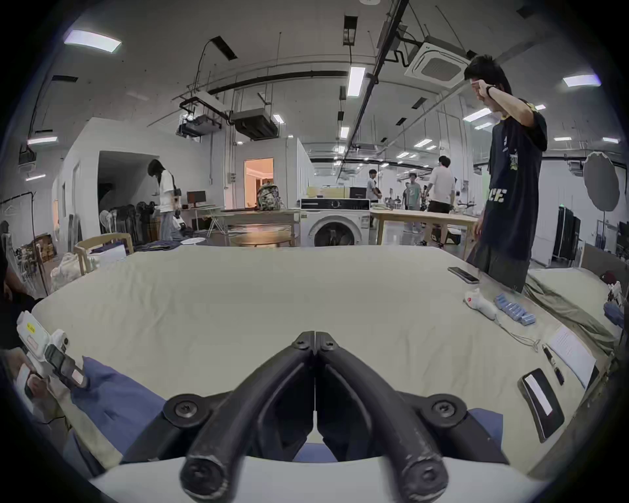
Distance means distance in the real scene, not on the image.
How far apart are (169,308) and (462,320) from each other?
79.4 centimetres

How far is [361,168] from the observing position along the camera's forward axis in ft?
24.268

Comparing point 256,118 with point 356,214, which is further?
point 256,118

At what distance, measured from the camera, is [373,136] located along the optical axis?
23.497 feet

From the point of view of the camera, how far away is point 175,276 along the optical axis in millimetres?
609

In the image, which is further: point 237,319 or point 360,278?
point 360,278

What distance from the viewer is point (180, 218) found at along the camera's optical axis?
323.9 cm

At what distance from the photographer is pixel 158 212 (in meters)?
3.647

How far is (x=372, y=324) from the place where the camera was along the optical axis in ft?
1.297

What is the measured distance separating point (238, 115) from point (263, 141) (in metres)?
1.586

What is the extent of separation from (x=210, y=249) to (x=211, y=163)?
231.17 inches

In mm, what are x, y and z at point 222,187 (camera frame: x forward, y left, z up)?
(5426, 3032, 2123)

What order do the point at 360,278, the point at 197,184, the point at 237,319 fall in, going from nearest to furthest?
the point at 237,319 < the point at 360,278 < the point at 197,184

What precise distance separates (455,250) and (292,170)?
211.61 inches

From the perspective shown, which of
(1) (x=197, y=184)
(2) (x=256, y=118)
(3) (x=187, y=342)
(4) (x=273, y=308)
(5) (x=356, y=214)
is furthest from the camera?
(1) (x=197, y=184)

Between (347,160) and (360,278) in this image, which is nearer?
(360,278)

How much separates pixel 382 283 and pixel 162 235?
4.173 m

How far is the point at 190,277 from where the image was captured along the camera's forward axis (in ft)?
2.021

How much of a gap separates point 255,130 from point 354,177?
4.494m

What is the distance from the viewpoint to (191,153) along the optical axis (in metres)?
4.569

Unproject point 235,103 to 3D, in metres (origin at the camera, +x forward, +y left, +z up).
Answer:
(4.586, 2.665, 4.974)

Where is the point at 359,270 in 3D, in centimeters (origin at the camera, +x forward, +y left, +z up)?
(71.1, -17.8, -7.6)

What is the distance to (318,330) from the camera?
384mm
